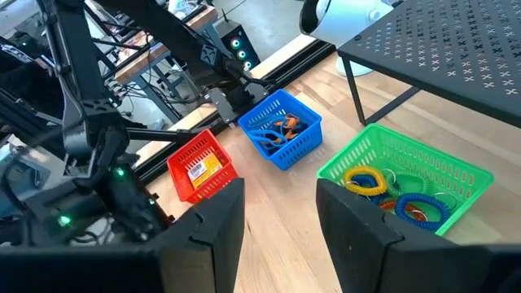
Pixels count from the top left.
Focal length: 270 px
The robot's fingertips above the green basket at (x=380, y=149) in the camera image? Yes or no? no
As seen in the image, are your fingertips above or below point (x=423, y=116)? below
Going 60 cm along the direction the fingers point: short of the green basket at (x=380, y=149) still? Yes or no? no
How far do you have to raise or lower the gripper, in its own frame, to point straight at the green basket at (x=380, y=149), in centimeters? 8.5 cm down
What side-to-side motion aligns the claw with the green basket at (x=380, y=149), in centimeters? 16.4 cm right
